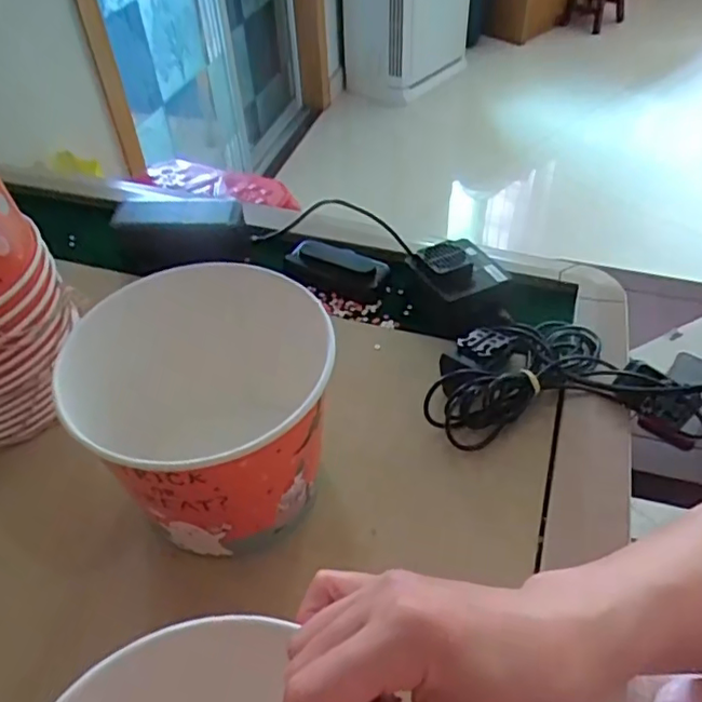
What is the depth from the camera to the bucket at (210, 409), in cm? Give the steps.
Edges: (212, 262), (212, 556)
True size across the line of sight ~ 19.6 cm
Size in the image = 556 - 262 = 294 px
Focal length ~ 630 px
Depth = focal length * true size / size in the image = 630 * 19.6 / 294 = 42.0 cm
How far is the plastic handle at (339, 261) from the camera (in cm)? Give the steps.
Edges: (291, 251), (388, 275)
True size across the line of sight ~ 10.0 cm
Size in the image = sqrt((388 - 291)**2 + (275 - 251)**2) = 100 px
Depth = focal length * true size / size in the image = 630 * 10.0 / 100 = 63.0 cm
